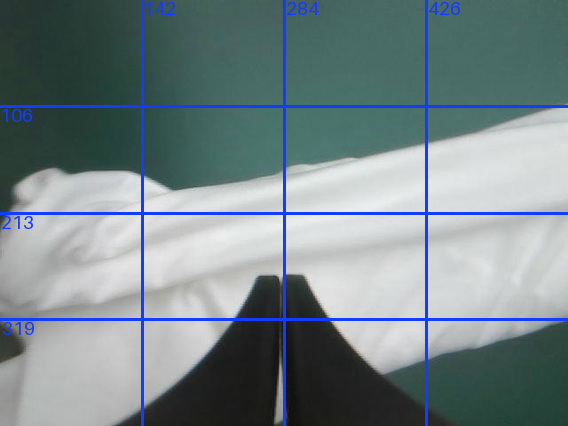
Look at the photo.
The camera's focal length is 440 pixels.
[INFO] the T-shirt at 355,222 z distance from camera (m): 0.268
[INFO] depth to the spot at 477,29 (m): 0.319
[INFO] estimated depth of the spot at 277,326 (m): 0.092
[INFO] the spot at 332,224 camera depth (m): 0.266
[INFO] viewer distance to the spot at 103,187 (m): 0.268
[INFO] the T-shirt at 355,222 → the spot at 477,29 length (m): 0.174
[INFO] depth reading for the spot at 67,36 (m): 0.284
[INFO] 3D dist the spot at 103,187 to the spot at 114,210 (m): 0.020
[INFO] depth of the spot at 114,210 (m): 0.257
